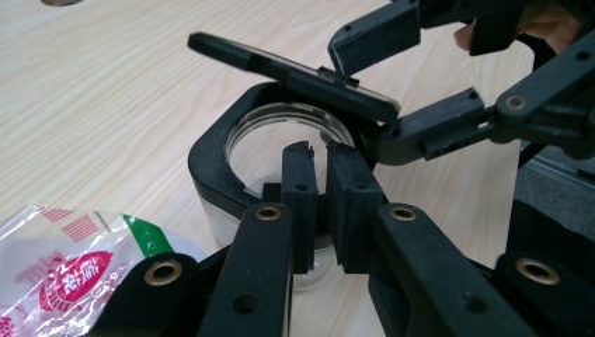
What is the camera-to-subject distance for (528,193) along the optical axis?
101.3 cm

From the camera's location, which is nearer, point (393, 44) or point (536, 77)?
point (536, 77)

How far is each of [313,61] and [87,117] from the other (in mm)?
214

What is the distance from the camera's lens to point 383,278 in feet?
0.23

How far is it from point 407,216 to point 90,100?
0.29 metres

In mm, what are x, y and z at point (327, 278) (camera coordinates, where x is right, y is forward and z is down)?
(18, 184, 66)

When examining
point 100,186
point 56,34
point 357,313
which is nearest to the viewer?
point 357,313

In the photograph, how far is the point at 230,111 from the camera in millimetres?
145

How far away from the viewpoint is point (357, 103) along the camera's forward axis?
0.374 feet

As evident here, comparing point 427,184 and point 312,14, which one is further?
point 312,14

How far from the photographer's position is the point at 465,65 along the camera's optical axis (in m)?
0.34

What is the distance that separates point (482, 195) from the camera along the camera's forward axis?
0.23m

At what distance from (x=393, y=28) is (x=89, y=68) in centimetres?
28.8

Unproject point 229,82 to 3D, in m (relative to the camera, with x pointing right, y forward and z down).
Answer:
(-0.065, 0.289, -0.082)

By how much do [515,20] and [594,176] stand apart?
133.6 cm

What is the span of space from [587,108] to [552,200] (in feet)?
3.88

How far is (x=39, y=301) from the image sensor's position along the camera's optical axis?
0.402 feet

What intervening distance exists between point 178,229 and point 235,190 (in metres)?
0.10

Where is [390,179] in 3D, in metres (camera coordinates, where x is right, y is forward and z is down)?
(0.071, 0.233, 0.008)

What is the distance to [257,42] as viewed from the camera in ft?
1.09

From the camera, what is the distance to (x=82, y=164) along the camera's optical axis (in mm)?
220

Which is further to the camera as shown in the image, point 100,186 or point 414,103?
point 414,103

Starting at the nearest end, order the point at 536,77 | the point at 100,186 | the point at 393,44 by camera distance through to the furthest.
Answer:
the point at 536,77, the point at 393,44, the point at 100,186
